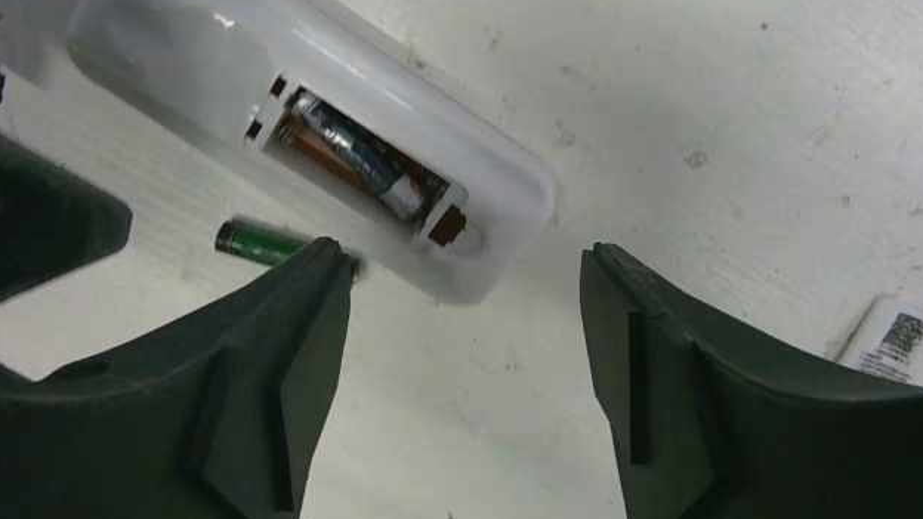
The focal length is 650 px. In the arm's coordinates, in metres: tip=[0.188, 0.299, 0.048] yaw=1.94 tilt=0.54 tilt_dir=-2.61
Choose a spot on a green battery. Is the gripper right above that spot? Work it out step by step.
Green battery: at (247, 240)
Spot straight below the gripper: (470, 218)
Error right in the picture ~ -0.068 m
Error up in the picture ~ -0.015 m
Picture right, in the arm's axes = (cos(yaw), sin(yaw)) = (cos(1.94), sin(1.94)) = (-0.361, 0.933)
Picture up, in the arm's axes = (-sin(yaw), cos(yaw)) = (-0.933, -0.361)
Move = error right * picture right + error up * picture up = -0.068 * (-0.361, 0.933) + (-0.015) * (-0.933, -0.361) = (0.039, -0.058) m
Goal = tip + move = (0.188, 0.299) + (0.039, -0.058) = (0.227, 0.241) m
Distance to move = sqrt(0.039**2 + (-0.058)**2) = 0.070 m
Lined up (within 0.02 m)? 0.070 >= 0.02, so no
